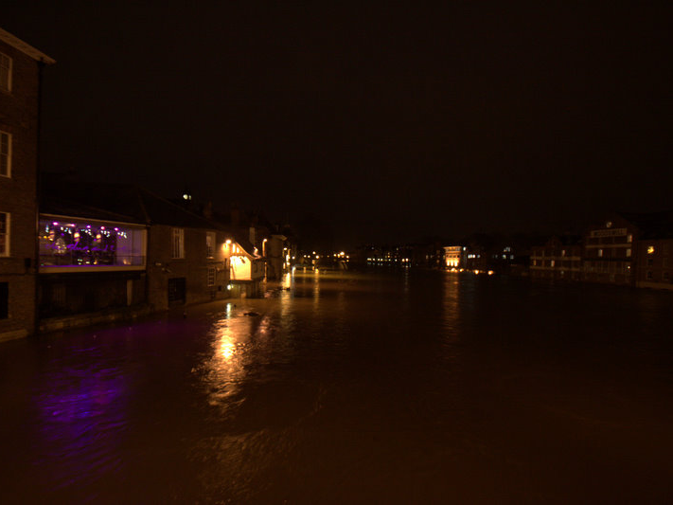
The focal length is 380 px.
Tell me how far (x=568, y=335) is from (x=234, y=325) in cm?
1750

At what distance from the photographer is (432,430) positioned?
8.29 meters

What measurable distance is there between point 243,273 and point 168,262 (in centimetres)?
1373

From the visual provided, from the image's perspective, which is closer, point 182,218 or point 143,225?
point 143,225

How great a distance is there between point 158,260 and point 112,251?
243 cm

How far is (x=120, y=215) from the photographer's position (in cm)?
2036

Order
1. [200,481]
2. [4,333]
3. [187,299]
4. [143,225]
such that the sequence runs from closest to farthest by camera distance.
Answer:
1. [200,481]
2. [4,333]
3. [143,225]
4. [187,299]

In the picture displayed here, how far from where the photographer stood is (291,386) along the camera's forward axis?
10940 mm

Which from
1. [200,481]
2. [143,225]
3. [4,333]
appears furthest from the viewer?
[143,225]

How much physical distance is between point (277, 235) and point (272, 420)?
47.4 meters

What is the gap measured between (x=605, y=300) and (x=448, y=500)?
42570 millimetres

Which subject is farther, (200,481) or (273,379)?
(273,379)

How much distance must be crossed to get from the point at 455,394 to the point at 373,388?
7.43 ft

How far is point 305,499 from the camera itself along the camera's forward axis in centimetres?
576

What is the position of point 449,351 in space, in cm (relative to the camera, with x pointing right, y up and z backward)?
(464, -406, -1585)

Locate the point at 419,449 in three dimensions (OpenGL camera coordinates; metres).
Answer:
(1.61, -3.80, -7.42)

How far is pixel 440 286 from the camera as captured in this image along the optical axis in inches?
2189

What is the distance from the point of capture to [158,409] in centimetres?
896

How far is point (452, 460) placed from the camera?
7024 mm

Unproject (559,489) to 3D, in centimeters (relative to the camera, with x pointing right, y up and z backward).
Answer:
(360, -381, -620)

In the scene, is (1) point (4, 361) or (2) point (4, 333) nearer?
(1) point (4, 361)

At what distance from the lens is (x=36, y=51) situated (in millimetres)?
15398

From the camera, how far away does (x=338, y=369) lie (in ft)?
42.0
